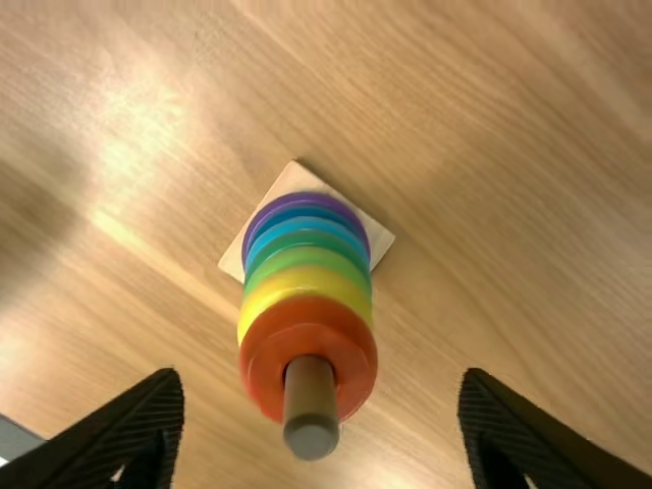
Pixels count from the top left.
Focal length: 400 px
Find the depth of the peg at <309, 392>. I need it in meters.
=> 0.103
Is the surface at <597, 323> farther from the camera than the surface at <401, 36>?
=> yes
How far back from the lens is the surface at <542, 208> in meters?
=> 0.271
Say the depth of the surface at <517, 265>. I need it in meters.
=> 0.282
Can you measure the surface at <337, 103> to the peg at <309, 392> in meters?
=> 0.194
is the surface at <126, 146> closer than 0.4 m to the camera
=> yes
